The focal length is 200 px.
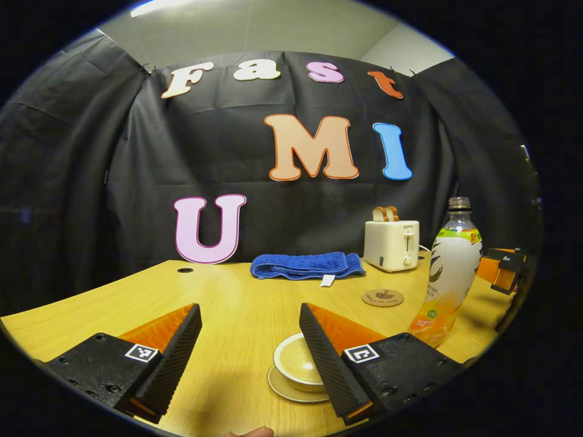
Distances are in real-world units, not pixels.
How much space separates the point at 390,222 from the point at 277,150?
58.1 cm

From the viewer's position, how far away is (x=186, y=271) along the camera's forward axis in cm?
57.4

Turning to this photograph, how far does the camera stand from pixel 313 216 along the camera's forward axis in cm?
87.0

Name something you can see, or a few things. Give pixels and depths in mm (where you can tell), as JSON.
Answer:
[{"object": "round coaster", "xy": [382, 298], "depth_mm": 367}, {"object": "cream toaster", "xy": [391, 245], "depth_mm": 573}, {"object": "folded blue towel", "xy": [307, 265], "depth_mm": 613}, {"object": "small white teacup", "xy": [294, 363]}, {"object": "bottle", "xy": [449, 267]}, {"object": "wooden table", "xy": [228, 291], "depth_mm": 429}]

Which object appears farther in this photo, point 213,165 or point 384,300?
point 213,165

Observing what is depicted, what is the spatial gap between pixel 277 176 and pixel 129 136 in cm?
92.6

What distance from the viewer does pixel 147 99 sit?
2.673 ft

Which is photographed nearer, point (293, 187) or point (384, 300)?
point (384, 300)

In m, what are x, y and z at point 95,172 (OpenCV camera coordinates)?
(-0.932, -0.276, 0.553)

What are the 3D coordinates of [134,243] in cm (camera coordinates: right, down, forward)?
(-74.5, 14.0, 70.4)

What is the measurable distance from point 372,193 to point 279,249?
549mm

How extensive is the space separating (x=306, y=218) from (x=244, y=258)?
0.341 meters

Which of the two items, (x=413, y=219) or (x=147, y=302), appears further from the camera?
(x=413, y=219)

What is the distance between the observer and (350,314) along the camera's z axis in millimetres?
313

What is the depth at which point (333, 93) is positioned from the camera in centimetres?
89.6

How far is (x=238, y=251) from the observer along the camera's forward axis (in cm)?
81.7

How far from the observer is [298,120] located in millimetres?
855

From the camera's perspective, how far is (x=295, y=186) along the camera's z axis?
0.856m
